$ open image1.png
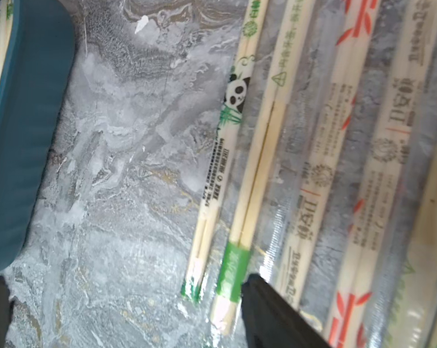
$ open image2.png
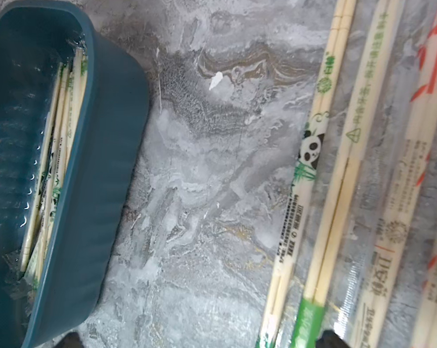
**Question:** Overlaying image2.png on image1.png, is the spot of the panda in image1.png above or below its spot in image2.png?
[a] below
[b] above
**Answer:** b

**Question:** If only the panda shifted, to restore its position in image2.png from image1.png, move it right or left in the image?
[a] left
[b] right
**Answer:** b

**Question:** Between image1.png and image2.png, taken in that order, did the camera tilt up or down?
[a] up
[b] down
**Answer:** a

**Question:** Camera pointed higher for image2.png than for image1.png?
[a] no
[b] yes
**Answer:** b

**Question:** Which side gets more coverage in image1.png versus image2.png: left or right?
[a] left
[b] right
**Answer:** b

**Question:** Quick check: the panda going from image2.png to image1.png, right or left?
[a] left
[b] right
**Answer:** a

